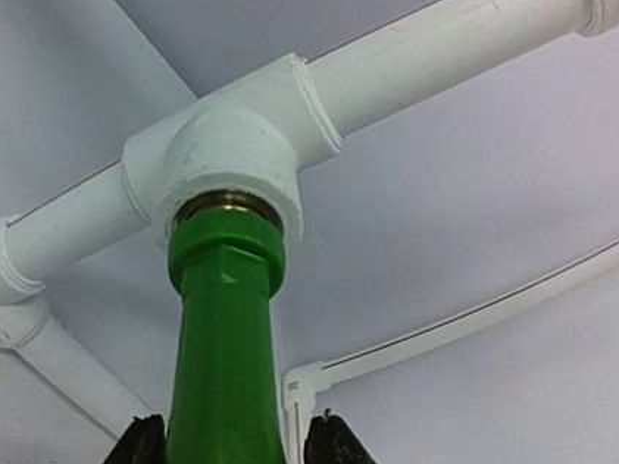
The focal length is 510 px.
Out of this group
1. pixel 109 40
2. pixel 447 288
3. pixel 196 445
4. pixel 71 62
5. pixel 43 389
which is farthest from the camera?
pixel 447 288

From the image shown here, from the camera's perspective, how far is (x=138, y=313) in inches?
12.95

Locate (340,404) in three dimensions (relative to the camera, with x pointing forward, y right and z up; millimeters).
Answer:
(593, 41, -209)

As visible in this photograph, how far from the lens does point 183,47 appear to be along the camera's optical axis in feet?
1.88

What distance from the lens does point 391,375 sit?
589mm

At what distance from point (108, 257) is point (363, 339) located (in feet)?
1.24

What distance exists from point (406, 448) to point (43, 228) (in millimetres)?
500

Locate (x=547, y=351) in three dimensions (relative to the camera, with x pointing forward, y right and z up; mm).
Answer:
(537, 277, -141)

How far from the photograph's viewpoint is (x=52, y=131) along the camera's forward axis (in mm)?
301

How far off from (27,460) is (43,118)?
0.709 feet

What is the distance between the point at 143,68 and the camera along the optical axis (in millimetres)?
490

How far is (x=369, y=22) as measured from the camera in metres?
0.61

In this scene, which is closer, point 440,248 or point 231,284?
point 231,284

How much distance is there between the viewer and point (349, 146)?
0.76 m

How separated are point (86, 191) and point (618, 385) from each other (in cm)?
57.2

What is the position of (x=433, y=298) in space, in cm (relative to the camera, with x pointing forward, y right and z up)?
(61.1, 15.2, -8.3)

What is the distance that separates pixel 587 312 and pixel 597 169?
0.19m

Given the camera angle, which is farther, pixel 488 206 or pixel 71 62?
pixel 488 206

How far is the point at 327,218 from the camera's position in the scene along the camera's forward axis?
71.3cm

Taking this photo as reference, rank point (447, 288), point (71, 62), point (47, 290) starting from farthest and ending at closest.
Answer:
point (447, 288), point (71, 62), point (47, 290)

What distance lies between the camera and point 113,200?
0.507 feet

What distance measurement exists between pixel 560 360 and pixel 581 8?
0.50 meters
